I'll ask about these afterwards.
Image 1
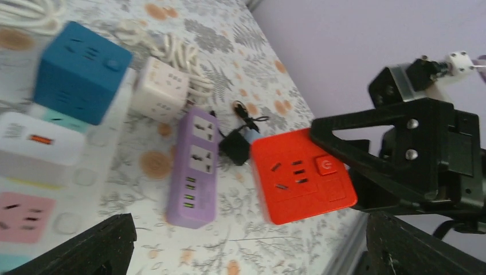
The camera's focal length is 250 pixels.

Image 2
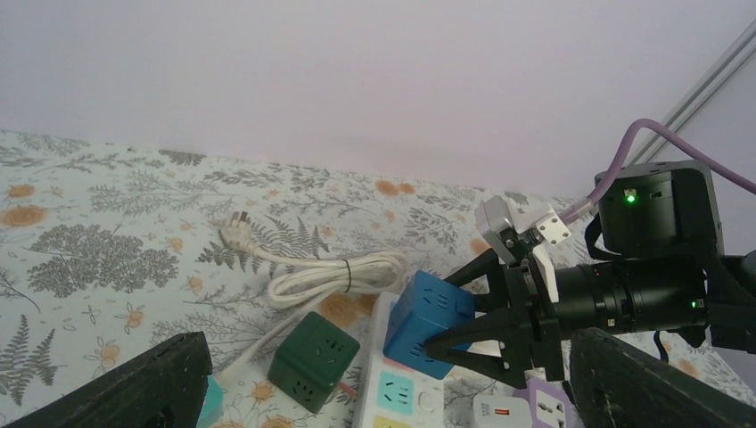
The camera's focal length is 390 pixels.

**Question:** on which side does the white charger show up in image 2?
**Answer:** right

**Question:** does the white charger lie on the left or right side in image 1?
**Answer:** left

